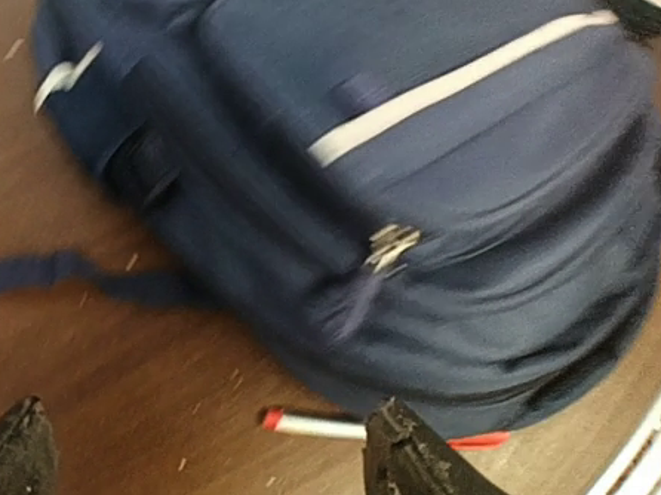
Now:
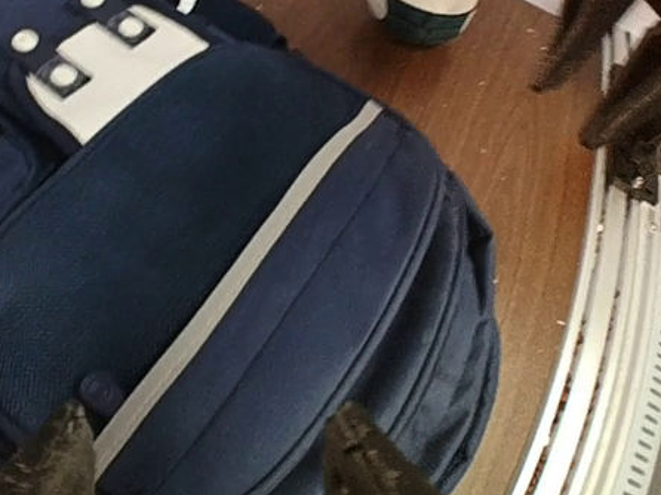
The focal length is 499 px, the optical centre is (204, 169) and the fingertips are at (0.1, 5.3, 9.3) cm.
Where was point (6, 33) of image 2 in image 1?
out of view
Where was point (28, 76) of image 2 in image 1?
out of view
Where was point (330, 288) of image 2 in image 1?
[558, 104]
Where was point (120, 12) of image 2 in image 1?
out of view
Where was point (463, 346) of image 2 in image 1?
[643, 222]
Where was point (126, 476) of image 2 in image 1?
[375, 158]
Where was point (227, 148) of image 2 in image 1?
out of view
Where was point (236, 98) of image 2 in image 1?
out of view
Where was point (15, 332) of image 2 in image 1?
[281, 35]
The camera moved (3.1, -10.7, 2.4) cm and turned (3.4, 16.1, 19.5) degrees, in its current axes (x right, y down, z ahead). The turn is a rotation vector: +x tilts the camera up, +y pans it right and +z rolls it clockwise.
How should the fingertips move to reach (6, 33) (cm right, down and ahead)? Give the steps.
Match in image 1: out of view, so can't triangulate
Estimated depth ≈ 28.5 cm
Right of the camera ≈ -12.2 cm
Down from the camera ≈ -8.4 cm
From the fingertips = (right, down, depth) - fingertips = (-12.2, -8.4, 28.5) - (0.1, 5.3, 9.3) = (-12.3, -13.7, 19.2) cm
Is that point where the fingertips would close? no
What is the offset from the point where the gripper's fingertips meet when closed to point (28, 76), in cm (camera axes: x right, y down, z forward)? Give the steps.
Match in image 1: out of view, so can't triangulate
Estimated depth ≈ 26.3 cm
Right of the camera ≈ -9.8 cm
Down from the camera ≈ -5.2 cm
From the fingertips = (right, down, depth) - fingertips = (-9.8, -5.2, 26.3) - (0.1, 5.3, 9.3) = (-9.9, -10.5, 17.0) cm
Is that point where the fingertips would close? no
